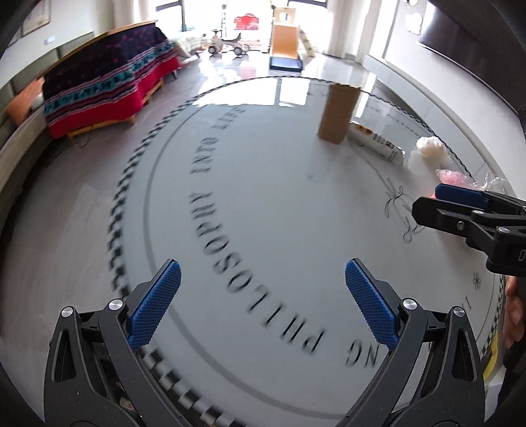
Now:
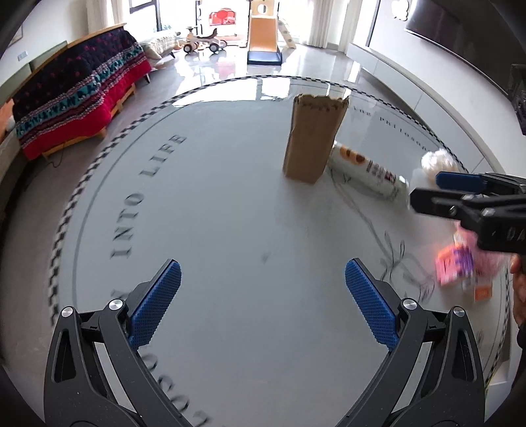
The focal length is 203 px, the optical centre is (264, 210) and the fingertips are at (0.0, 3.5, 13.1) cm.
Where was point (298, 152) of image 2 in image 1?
[327, 121]
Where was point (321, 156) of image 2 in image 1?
[342, 127]
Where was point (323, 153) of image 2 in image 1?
[344, 125]
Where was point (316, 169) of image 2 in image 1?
[339, 134]
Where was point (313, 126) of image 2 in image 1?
[339, 104]
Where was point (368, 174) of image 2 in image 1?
[374, 141]
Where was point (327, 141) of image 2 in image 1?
[346, 116]
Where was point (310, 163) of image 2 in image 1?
[336, 129]
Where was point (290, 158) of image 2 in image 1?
[323, 125]
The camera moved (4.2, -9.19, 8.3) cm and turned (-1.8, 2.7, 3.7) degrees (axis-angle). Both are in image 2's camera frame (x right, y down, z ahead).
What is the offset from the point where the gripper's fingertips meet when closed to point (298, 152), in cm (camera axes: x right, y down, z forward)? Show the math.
In image 1: (327, 121)
Lens distortion: too large to triangulate
Depth ~ 18.5 cm
Right of the camera ~ 3.3 cm
Down from the camera ~ -5.6 cm
From the fingertips = (right, down, depth) - fingertips = (3.3, -5.6, 18.5) - (0.0, 3.5, 13.1) = (3.3, -9.1, 5.4) cm
Between the fingers? no
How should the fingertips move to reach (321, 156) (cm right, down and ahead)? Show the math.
In image 1: (342, 127)
Lens distortion: too large to triangulate
Depth ~ 18.6 cm
Right of the camera ~ 5.5 cm
Down from the camera ~ -5.2 cm
From the fingertips = (right, down, depth) - fingertips = (5.5, -5.2, 18.6) - (0.0, 3.5, 13.1) = (5.5, -8.7, 5.5) cm
Between the fingers? no
